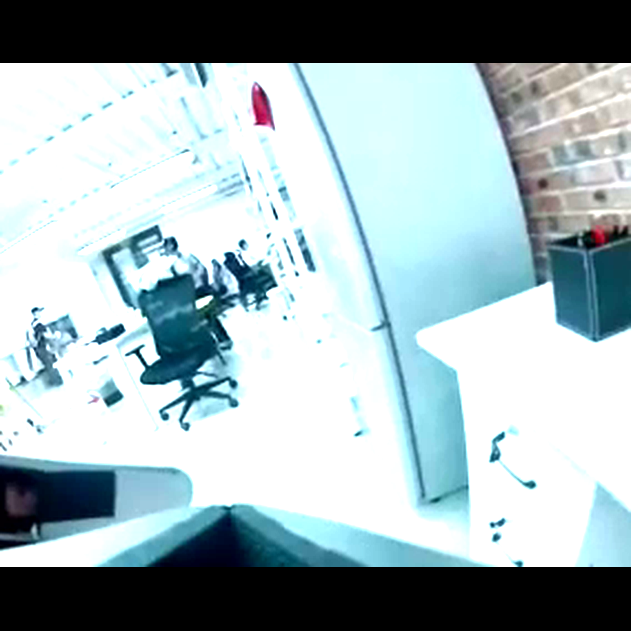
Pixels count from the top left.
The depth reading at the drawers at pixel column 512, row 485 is 0.50 m.
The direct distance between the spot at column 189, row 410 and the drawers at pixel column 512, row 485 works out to 2.37 m.
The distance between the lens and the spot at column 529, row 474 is 0.44 m.
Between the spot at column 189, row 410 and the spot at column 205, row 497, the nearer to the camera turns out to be the spot at column 205, row 497.
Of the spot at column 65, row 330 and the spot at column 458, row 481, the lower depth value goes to the spot at column 458, row 481.
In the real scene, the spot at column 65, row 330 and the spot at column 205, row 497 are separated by 3.26 m, point to point.
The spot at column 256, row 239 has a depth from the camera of 4.42 m.
